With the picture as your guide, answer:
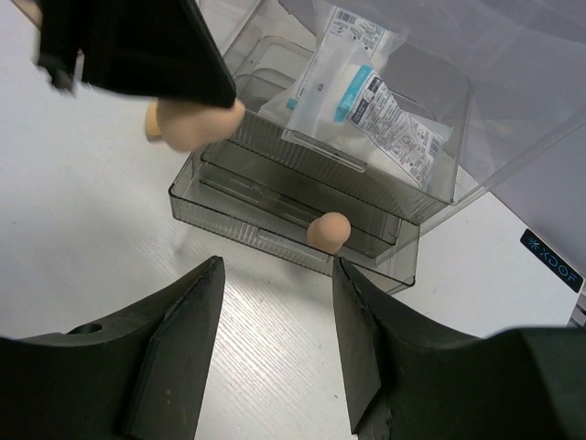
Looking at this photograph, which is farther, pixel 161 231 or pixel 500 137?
pixel 500 137

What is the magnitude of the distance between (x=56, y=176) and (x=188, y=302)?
15.44 inches

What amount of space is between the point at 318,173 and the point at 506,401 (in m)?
0.32

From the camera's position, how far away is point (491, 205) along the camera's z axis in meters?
0.55

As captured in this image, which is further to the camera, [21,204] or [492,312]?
[492,312]

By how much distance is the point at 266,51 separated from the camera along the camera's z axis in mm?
403

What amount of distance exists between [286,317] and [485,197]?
37.4cm

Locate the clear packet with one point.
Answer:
[366,100]

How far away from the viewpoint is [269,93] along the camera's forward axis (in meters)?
0.38

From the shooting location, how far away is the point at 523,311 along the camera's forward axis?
482 mm

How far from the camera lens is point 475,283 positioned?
480 mm

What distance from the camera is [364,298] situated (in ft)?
0.32

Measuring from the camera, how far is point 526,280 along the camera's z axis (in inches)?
19.91

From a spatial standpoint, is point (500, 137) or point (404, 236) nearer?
point (404, 236)

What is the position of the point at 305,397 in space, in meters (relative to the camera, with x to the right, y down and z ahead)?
(0.012, 0.177, 0.368)

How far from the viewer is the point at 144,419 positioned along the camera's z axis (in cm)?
7.3

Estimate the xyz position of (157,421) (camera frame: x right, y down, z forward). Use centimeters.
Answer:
(-3.0, 4.3, 7.8)

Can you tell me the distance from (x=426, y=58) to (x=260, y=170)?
0.702 feet
